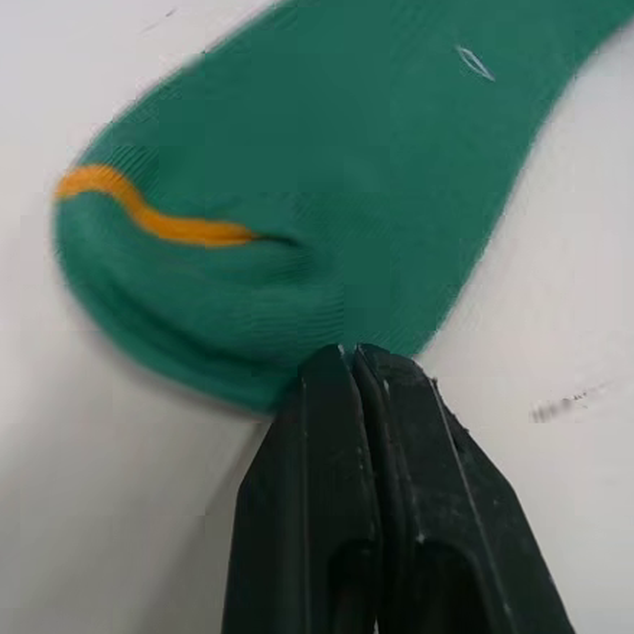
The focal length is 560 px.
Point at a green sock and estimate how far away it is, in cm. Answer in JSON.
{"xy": [299, 198], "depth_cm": 10.4}
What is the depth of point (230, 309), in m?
0.09
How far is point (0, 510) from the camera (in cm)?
8.3
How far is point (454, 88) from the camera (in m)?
0.13
